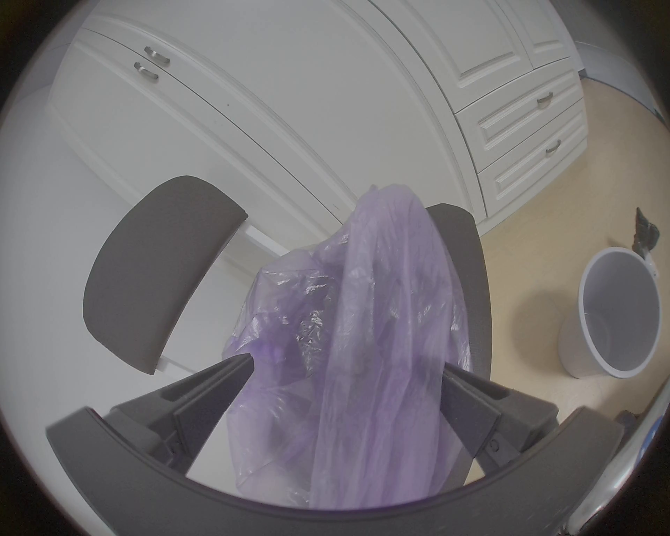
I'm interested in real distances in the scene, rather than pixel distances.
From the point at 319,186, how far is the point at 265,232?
0.198 m

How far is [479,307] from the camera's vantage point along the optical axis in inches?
4.91

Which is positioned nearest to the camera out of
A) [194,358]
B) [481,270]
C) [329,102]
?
[481,270]

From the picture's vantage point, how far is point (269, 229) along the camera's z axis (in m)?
0.479

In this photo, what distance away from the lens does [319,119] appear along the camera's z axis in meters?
0.311

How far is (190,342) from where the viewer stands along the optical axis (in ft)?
1.689

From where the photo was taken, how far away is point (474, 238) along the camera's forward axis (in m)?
0.164

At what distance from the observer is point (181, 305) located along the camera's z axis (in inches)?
10.31

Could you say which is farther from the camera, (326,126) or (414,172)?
(414,172)

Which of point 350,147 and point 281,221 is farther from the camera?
point 281,221

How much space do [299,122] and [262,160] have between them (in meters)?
0.118

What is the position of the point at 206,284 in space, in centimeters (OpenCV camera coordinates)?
(-49.6, 6.1, 60.5)

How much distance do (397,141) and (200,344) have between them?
87.0cm

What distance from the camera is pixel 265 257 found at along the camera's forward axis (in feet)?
1.750

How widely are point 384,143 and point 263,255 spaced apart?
0.446 m

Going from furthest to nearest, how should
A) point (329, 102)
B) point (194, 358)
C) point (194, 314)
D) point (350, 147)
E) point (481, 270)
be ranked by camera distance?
point (194, 314) → point (194, 358) → point (350, 147) → point (329, 102) → point (481, 270)

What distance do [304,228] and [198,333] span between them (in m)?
0.551

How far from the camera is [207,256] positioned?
0.303 meters

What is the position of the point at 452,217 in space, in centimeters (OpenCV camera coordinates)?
(14.1, -6.2, 19.0)

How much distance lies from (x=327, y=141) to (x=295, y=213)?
0.193m

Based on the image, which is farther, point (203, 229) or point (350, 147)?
point (350, 147)

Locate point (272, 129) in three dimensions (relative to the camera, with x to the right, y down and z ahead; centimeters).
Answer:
(-13.3, -29.7, 31.4)

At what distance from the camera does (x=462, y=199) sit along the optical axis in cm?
45.0
